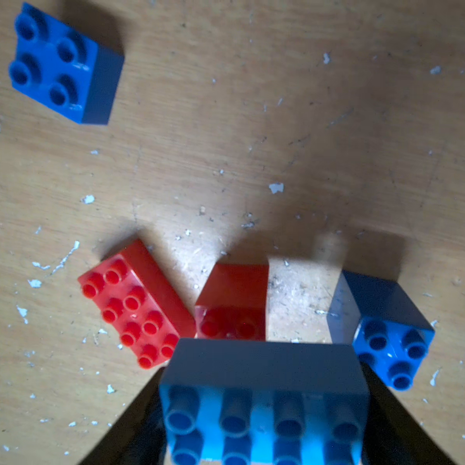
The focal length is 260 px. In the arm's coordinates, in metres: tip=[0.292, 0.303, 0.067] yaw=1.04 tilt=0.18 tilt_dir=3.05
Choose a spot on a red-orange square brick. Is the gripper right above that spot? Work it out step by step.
Red-orange square brick: pixel (231, 305)
Going straight down, the gripper lands at: (254, 379)
Offset right in the picture ≈ -0.012 m
Offset up in the picture ≈ 0.014 m
Picture right, in the arm's axes = (cos(yaw), sin(yaw)) = (cos(1.04), sin(1.04)) = (0.506, 0.862)
Picture up, in the arm's axes = (-sin(yaw), cos(yaw)) = (-0.862, 0.506)
Move = offset right * picture right + offset up * picture up = -0.012 * (0.506, 0.862) + 0.014 * (-0.862, 0.506) = (-0.018, -0.003) m
Goal = tip + move = (0.292, 0.303) + (-0.018, -0.003) = (0.274, 0.300) m
Length of the move = sqrt((-0.018)^2 + (-0.003)^2) = 0.018 m
Lined up (within 0.02 m)? 0.018 < 0.02, so yes
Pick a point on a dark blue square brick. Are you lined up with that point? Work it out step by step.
Dark blue square brick: pixel (388, 334)
Going straight down, the gripper lands at: (254, 379)
Offset right in the picture ≈ 0.054 m
Offset up in the picture ≈ 0.007 m
Picture right, in the arm's axes = (cos(yaw), sin(yaw)) = (cos(1.04), sin(1.04)) = (0.506, 0.862)
Picture up, in the arm's axes = (-sin(yaw), cos(yaw)) = (-0.862, 0.506)
Move = offset right * picture right + offset up * picture up = 0.054 * (0.506, 0.862) + 0.007 * (-0.862, 0.506) = (0.021, 0.050) m
Goal = tip + move = (0.292, 0.303) + (0.021, 0.050) = (0.313, 0.353) m
Length of the move = sqrt(0.021^2 + 0.050^2) = 0.054 m
Lined up (within 0.02 m)? 0.054 >= 0.02, so no
